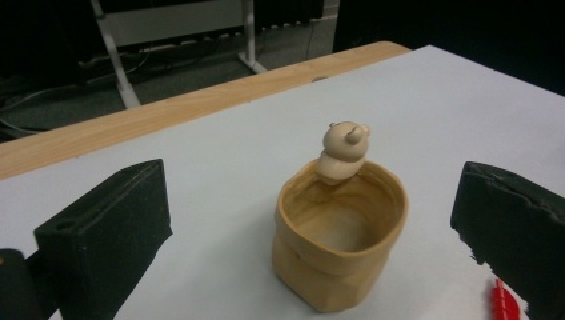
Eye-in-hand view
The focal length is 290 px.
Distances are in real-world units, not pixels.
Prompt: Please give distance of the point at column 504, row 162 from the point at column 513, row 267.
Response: About 30.8 centimetres

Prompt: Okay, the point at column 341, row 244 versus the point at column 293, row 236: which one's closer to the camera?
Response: The point at column 293, row 236

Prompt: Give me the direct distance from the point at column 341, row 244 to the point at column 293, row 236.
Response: About 8.7 centimetres

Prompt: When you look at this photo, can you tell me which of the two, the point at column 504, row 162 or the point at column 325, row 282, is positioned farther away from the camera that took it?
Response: The point at column 504, row 162

